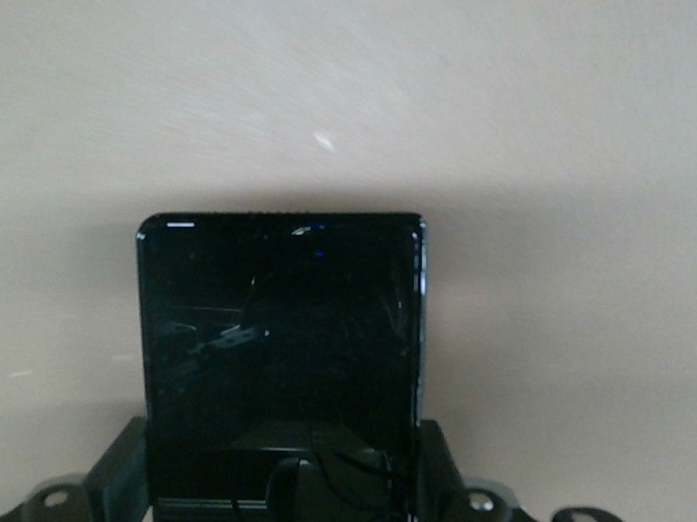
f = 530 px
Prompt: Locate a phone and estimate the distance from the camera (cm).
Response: [279, 327], 13.4 cm

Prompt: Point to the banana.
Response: Not found

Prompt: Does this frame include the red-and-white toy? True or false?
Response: False

